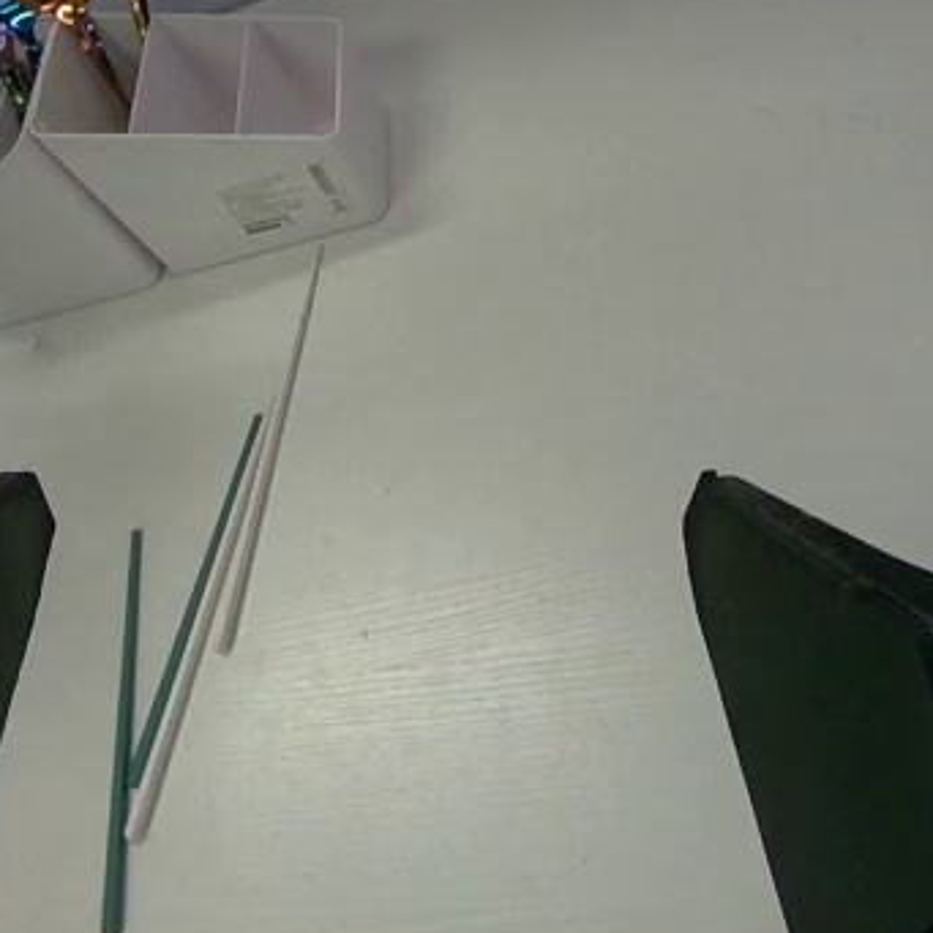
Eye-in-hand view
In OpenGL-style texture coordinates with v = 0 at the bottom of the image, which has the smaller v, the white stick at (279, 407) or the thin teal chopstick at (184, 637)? the thin teal chopstick
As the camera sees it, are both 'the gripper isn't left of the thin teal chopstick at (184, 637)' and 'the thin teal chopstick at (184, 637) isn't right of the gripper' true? yes
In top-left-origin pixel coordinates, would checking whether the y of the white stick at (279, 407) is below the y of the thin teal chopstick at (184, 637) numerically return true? yes
